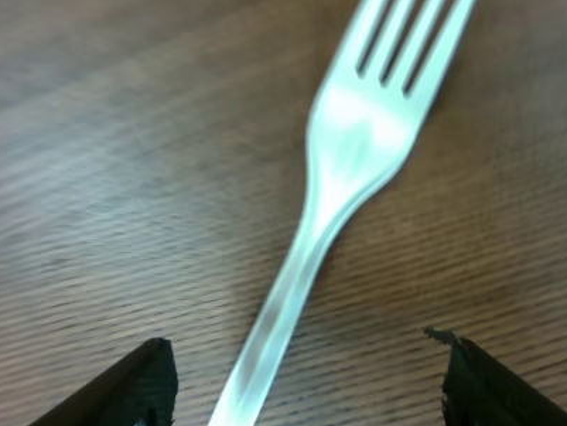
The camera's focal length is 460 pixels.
> How much do I need to move up or down, in my own frame, to center the gripper on the white plastic fork at <371, 105>?
Up by 4.2 cm.
> Find the left/right offset of the white plastic fork at <371, 105> relative to the tips of the gripper.
Right by 1.6 cm.
> Along the gripper's pointing direction, how far is the fingertip plane from the white plastic fork at <371, 105>?
4.5 cm.
